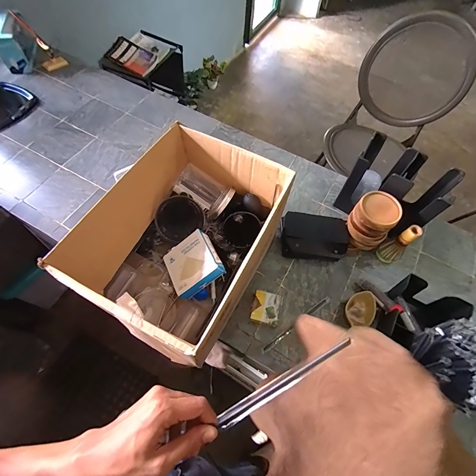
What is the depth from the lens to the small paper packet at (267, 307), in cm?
67.6
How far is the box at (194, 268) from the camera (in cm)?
62.5
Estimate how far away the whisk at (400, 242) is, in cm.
72.7
